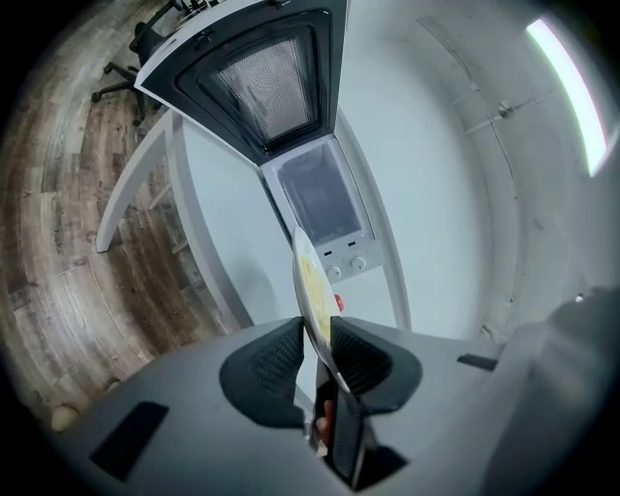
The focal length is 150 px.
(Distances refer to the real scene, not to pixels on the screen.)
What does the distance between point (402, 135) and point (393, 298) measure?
5.983 feet

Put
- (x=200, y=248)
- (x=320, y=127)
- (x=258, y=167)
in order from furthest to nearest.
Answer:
(x=258, y=167) > (x=320, y=127) > (x=200, y=248)

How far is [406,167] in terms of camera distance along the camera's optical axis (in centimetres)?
119.0

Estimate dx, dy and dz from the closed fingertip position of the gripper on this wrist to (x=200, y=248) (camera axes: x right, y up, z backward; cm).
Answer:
(-14.9, 5.3, -4.8)

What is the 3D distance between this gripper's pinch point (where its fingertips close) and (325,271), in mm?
321

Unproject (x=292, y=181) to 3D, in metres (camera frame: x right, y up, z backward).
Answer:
(-0.059, 0.199, -0.413)

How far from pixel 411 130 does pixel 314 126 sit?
1.588 metres

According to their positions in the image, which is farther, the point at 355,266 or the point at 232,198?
the point at 355,266

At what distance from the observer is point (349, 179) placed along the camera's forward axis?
388mm

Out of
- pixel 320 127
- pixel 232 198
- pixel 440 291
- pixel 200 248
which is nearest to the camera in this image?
pixel 200 248

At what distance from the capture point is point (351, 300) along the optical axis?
1620mm

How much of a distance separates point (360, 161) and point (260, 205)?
136.5 cm

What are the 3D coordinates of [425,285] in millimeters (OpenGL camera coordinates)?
(1330, -437, -1433)

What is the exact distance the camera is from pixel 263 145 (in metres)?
0.308

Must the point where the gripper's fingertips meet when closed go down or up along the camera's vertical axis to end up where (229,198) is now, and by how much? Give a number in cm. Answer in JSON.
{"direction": "up", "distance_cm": 13.6}

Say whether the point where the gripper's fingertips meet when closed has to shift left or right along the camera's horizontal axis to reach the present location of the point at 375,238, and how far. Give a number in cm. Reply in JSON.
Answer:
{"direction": "right", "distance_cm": 18.6}

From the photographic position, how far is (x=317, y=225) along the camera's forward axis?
0.442m

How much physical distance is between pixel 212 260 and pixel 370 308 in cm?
183.8

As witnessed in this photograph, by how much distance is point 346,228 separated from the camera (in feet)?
1.424

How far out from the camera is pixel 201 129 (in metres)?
0.162

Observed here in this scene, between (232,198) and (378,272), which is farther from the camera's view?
(378,272)

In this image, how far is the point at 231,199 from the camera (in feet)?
0.721

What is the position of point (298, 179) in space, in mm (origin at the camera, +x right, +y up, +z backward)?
(-39, 204, -411)

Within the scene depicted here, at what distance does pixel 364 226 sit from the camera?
42.5cm

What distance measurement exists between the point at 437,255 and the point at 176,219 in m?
2.391

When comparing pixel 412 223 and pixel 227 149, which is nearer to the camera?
pixel 227 149

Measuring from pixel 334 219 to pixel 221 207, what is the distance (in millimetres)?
317
